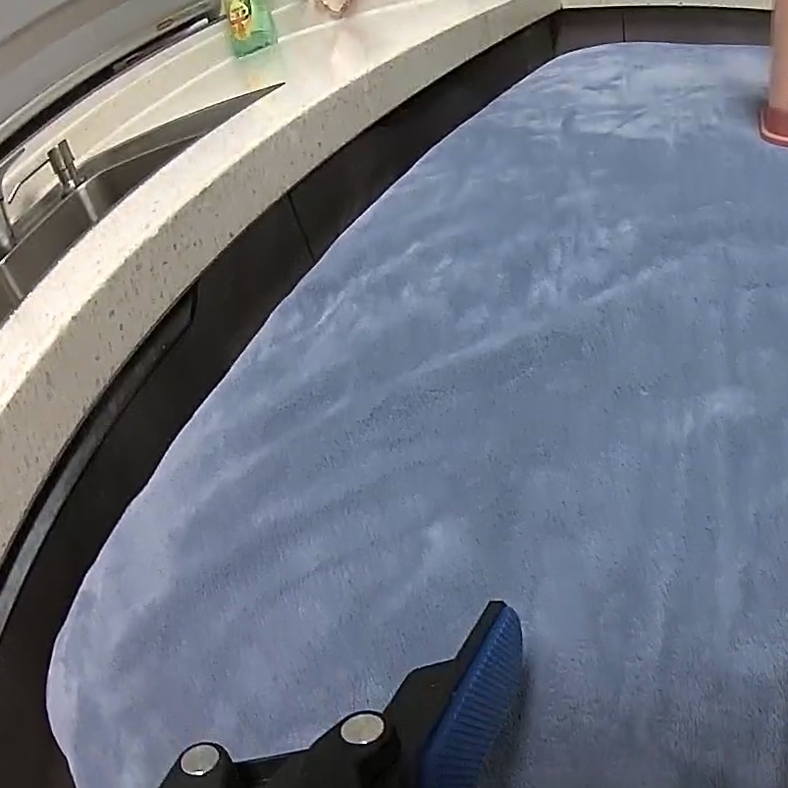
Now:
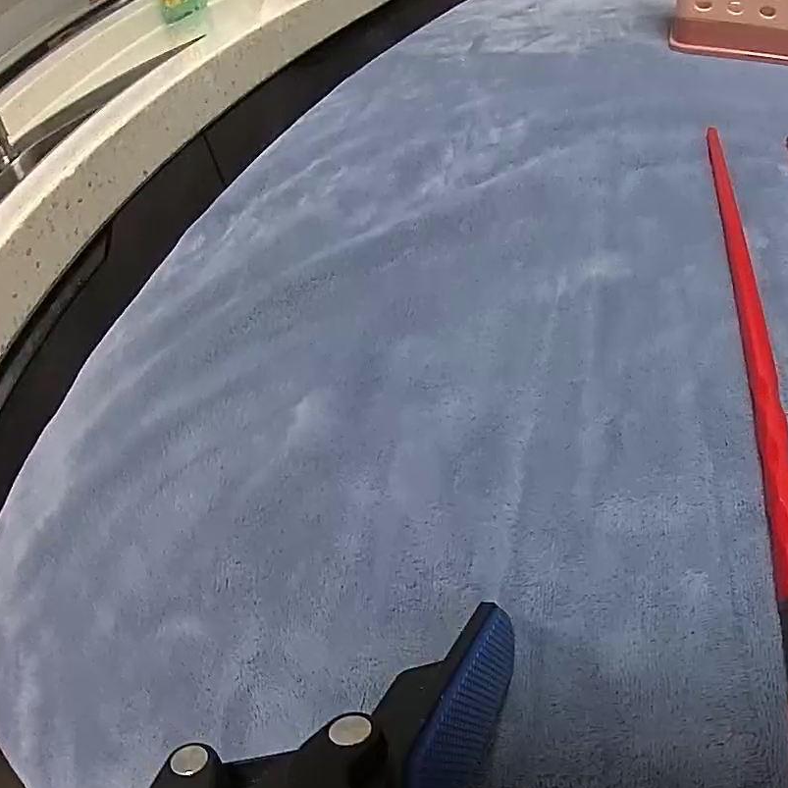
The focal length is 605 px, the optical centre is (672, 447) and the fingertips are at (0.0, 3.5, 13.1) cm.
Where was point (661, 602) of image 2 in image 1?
out of view
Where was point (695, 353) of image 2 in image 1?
out of view
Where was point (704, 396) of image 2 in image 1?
out of view
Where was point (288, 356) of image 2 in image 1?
[412, 472]
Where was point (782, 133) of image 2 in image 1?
out of view
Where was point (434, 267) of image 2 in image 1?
[560, 391]
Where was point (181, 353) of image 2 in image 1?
[292, 452]
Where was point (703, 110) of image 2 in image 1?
out of view
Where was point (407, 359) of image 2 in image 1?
[544, 493]
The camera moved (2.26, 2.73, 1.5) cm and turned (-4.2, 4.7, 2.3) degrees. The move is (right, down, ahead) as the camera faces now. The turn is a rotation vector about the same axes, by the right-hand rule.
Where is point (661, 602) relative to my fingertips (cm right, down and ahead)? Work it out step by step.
Match in image 1: out of view, so can't triangulate
Depth by eye ≈ 12.4 cm
Right of the camera = (x - centre x) × depth / focal length = (661 - 672) × 12.4 / 605 = -0.2 cm
Down from the camera = (y - centre y) × depth / focal length = (602 - 447) × 12.4 / 605 = 3.2 cm
Offset = (right, down, depth) - fingertips = (-0.2, 3.2, 12.4) - (0.0, 3.5, 13.1) = (-0.2, -0.3, -0.7) cm
Would closing now pinch that exact spot? yes
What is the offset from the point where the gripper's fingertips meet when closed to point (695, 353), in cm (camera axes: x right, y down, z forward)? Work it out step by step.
Match in image 1: out of view, so can't triangulate
Depth by eye ≈ 16.3 cm
Right of the camera = (x - centre x) × depth / focal length = (695 - 672) × 16.3 / 605 = 0.6 cm
Down from the camera = (y - centre y) × depth / focal length = (353 - 447) × 16.3 / 605 = -2.5 cm
Offset = (right, down, depth) - fingertips = (0.6, -2.5, 16.3) - (0.0, 3.5, 13.1) = (0.6, -6.0, 3.2) cm
Would closing now pinch that exact spot? no
